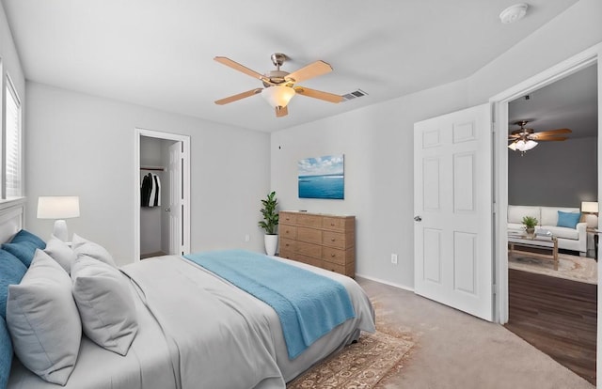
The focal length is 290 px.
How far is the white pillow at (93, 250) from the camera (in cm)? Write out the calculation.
Endpoints: (71, 244), (115, 265)
Real size ≈ 34.2 cm
Size in the image = sqrt((115 - 71)^2 + (265 - 244)^2) = 49 px
Distance = focal length * real size / size in the image = 290 * 34.2 / 49 = 202.4 cm
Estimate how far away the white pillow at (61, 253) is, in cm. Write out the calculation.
Endpoints: (48, 240), (73, 263)
Real size ≈ 22.6 cm
Size in the image = sqrt((73 - 48)^2 + (263 - 240)^2) = 34 px
Distance = focal length * real size / size in the image = 290 * 22.6 / 34 = 192.8 cm
